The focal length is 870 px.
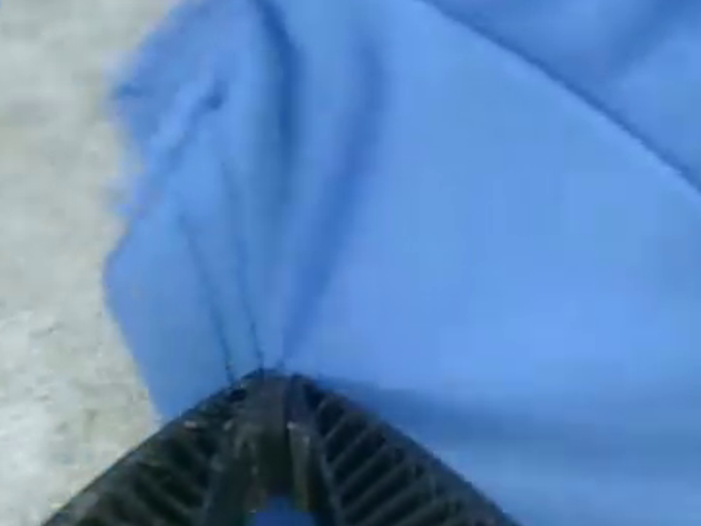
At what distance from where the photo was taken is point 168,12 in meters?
0.103

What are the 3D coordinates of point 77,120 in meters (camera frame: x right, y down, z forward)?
(-0.033, -0.017, 0.106)

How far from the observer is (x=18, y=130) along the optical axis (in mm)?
106

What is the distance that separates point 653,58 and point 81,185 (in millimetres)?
74

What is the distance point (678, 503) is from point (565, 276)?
0.131 ft

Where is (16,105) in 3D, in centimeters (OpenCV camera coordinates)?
(-4.0, -1.9, 10.5)

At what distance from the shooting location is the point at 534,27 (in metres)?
0.111

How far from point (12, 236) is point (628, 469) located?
92mm

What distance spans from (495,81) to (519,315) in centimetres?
3.2

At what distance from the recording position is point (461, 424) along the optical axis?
5.01 inches

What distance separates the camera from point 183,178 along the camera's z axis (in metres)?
0.111

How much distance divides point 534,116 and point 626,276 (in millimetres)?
26

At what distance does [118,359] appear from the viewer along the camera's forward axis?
0.118m

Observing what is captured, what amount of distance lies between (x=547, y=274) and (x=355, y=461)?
0.038 meters

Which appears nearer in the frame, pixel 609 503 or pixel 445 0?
pixel 445 0

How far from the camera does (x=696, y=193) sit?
0.119 meters

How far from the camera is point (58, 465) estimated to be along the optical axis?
12.3cm

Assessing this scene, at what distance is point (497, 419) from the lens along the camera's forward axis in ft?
0.416

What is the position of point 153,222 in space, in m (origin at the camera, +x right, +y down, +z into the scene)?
(-0.025, -0.005, 0.112)
